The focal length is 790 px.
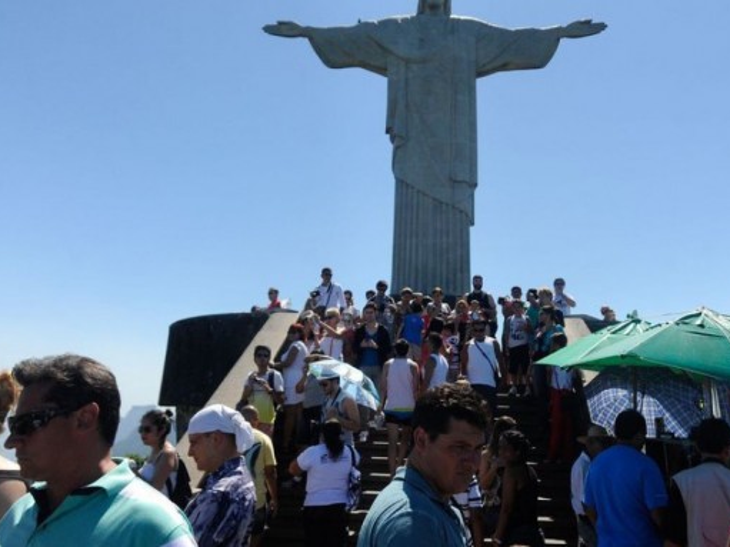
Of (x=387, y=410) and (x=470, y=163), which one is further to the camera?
(x=470, y=163)

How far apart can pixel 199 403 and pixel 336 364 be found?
6.22 meters

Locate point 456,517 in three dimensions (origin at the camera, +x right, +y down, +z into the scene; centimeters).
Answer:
(26, 69, 220)

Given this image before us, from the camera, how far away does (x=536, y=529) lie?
17.2ft

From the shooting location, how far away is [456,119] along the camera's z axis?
626 inches

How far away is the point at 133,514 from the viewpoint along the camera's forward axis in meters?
1.98

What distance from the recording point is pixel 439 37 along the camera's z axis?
16.2 meters

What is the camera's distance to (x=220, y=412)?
380 centimetres

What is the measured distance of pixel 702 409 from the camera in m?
7.23

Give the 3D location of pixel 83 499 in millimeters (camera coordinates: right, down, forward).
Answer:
(-697, 563, 2042)

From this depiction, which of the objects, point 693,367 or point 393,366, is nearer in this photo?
point 693,367

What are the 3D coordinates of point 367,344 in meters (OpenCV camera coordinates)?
(0.05, 0.94, 10.45)

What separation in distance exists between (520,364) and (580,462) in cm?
442

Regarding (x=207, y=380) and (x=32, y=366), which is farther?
(x=207, y=380)

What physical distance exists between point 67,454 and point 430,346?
22.6ft

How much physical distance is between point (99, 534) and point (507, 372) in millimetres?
9250

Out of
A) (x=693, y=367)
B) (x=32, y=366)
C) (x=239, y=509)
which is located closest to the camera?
(x=32, y=366)

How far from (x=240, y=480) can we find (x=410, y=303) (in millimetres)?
7322

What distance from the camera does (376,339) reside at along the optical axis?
415 inches

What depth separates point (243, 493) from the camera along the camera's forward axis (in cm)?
354

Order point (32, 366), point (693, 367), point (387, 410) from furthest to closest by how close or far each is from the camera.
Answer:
1. point (387, 410)
2. point (693, 367)
3. point (32, 366)

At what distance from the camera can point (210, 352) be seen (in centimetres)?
1334

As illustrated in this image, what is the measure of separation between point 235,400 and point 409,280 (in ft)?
21.4
